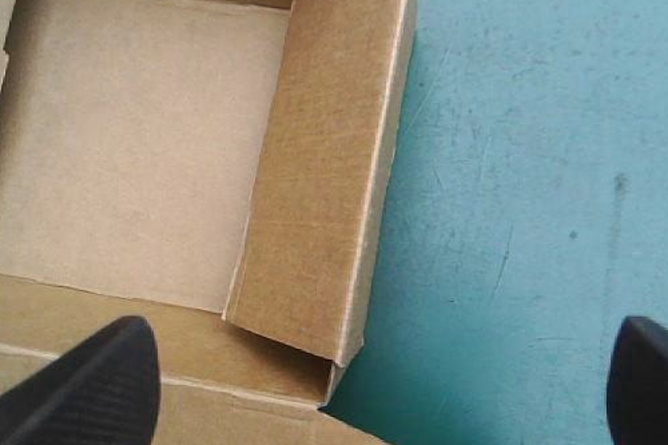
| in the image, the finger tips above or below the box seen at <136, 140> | below |
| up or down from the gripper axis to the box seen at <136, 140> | down |
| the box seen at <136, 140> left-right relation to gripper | left |
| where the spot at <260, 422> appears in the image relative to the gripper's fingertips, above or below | below |
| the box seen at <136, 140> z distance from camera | 37.6 cm |
